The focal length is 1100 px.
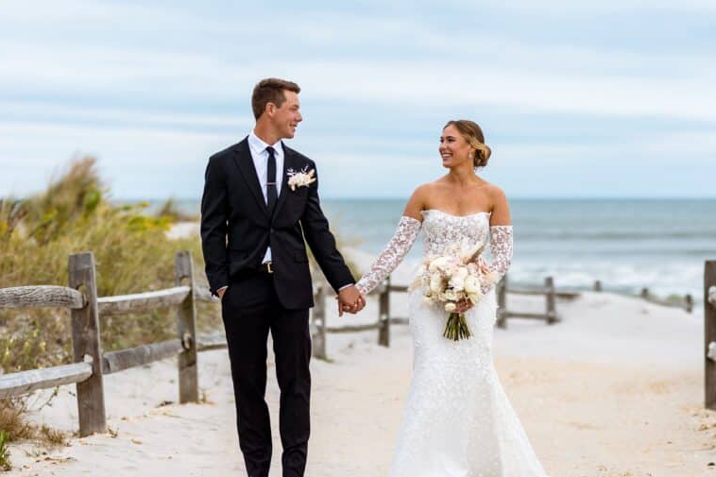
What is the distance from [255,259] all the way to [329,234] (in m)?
0.54

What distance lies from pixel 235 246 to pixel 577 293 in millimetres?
20021

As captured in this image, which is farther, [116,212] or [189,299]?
[116,212]

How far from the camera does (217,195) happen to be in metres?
6.62

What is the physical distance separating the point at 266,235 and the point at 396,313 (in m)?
16.1

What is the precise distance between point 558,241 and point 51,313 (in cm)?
5884

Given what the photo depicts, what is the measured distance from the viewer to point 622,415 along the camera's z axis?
38.1ft

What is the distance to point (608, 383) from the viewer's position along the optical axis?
46.1 feet

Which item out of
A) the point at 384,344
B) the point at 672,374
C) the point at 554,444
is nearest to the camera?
the point at 554,444

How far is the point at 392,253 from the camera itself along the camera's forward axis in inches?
284

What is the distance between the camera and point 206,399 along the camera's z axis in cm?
1179

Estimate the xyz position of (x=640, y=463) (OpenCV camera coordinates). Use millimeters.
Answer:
(2282, 1814, 8865)

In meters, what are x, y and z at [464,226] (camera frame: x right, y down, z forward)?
(0.68, -0.08, 7.04)

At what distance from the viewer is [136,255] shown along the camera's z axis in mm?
15006

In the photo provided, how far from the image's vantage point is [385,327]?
1858 centimetres

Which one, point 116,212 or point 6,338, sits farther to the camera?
point 116,212

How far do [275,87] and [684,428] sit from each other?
6.09 metres

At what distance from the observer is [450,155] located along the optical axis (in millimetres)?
6962

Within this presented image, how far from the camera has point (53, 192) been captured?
1948 centimetres

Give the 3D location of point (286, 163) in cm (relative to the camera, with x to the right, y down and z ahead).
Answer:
(-43, -45, 665)

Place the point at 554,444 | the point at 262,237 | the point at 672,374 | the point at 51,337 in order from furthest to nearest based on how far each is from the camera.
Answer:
1. the point at 672,374
2. the point at 51,337
3. the point at 554,444
4. the point at 262,237

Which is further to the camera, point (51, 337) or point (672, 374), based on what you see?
point (672, 374)

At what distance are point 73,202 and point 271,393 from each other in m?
8.05
